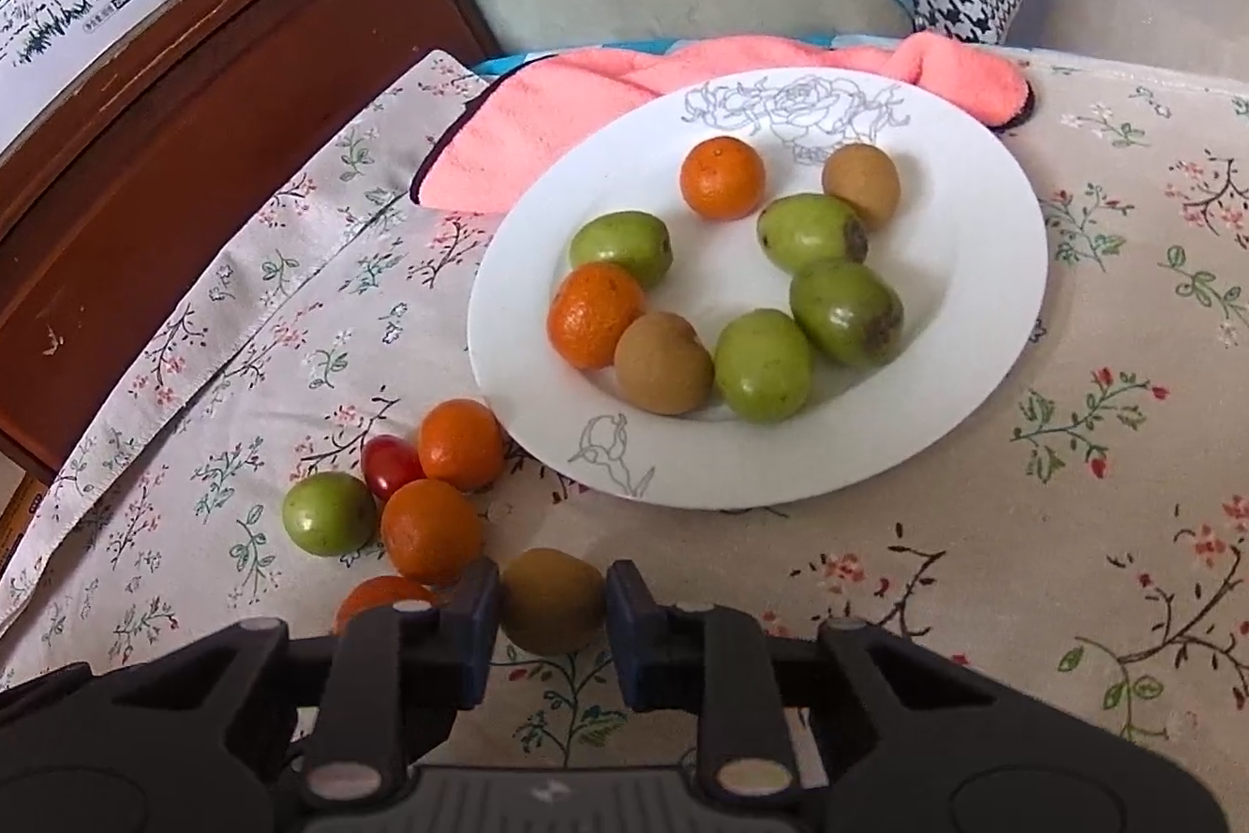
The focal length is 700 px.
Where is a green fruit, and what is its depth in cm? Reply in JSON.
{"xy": [329, 513], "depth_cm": 22.3}
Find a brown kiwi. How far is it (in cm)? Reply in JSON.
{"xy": [551, 600], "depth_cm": 13.4}
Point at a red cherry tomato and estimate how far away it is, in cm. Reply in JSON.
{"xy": [390, 464], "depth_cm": 23.4}
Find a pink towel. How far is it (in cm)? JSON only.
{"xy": [558, 111], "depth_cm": 32.2}
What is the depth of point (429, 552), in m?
0.20
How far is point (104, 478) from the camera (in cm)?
33.3
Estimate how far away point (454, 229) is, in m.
0.34
